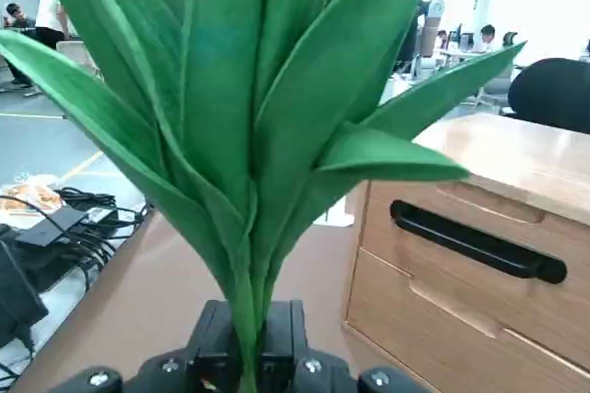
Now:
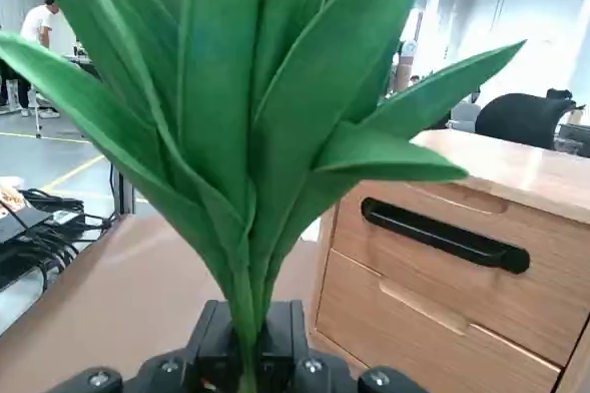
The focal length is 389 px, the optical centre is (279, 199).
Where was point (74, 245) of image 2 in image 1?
[110, 242]
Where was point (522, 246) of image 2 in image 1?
[559, 257]
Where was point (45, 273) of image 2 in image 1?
[86, 271]
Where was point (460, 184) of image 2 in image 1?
[491, 192]
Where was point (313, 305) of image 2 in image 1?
[343, 299]
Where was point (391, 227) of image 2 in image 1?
[420, 233]
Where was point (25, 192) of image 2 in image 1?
[60, 192]
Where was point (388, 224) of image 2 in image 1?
[417, 229]
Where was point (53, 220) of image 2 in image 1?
[89, 218]
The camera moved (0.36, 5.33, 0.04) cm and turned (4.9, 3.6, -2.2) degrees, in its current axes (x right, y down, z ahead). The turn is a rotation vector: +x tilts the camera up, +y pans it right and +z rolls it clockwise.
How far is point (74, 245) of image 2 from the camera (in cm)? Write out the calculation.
Match in image 1: (110, 242)
Lens distortion: small
Corrected for the turn = (110, 242) rotated by (-4.9, -3.6, 2.2) degrees = (75, 271)
Shift in y = 271 − 245 = 26 px
Pixels from centre = 271 − 199 = 72 px
Depth = (focal length × move down − pixels from centre × move ahead) ÷ shift = (389 × 5.33 − 72 × 0.04) ÷ 26 = (2073.37 − 2.88) ÷ 26 = 2070.49 ÷ 26 = 79.6 cm
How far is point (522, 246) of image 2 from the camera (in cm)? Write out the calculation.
Match in image 1: (559, 257)
Lens distortion: small
Corrected for the turn = (559, 257) rotated by (-4.9, -3.6, 2.2) degrees = (525, 298)
Shift in y = 298 − 246 = 52 px
Pixels from centre = 298 − 199 = 99 px
Depth = (focal length × move down − pixels from centre × move ahead) ÷ shift = (389 × 5.33 − 99 × 0.04) ÷ 52 = (2073.37 − 3.96) ÷ 52 = 2069.41 ÷ 52 = 39.8 cm
